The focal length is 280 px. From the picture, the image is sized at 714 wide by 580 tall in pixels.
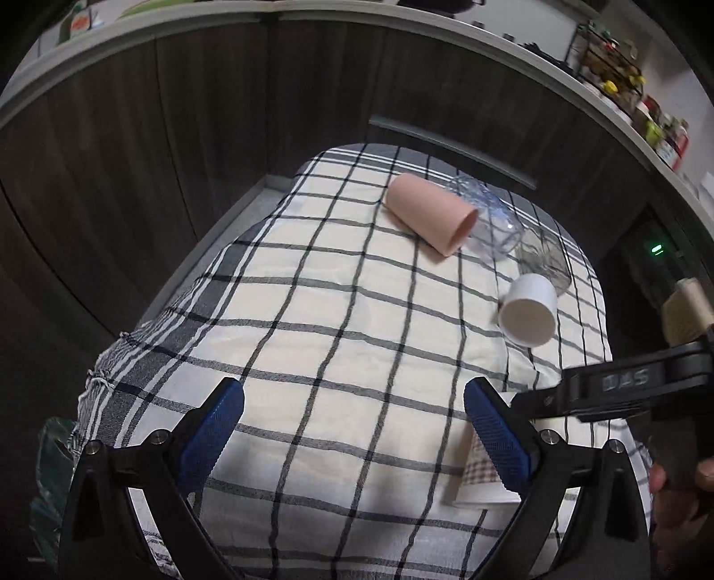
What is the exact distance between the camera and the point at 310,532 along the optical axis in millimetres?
150

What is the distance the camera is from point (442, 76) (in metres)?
0.536

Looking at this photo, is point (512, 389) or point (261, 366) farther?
point (512, 389)

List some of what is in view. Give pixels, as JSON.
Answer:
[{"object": "cup", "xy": [479, 469]}]

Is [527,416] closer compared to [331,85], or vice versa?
[527,416]

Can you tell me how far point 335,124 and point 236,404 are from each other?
0.917 metres

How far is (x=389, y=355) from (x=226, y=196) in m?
0.836

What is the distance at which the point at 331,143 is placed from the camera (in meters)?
0.830

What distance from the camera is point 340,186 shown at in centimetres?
37.4

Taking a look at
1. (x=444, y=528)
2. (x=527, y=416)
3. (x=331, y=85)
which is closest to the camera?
(x=527, y=416)

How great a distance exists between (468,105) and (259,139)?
717mm

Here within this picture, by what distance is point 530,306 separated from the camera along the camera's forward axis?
9.26 inches

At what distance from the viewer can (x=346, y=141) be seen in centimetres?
80.8

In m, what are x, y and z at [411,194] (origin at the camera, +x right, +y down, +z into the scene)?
(0.069, -0.130, 0.304)

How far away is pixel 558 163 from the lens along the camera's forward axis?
1.942 ft

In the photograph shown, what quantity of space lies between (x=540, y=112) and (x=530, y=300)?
2.298ft

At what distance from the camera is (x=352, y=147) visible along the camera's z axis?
458 mm

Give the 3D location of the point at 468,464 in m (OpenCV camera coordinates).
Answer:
(0.093, 0.131, 0.180)
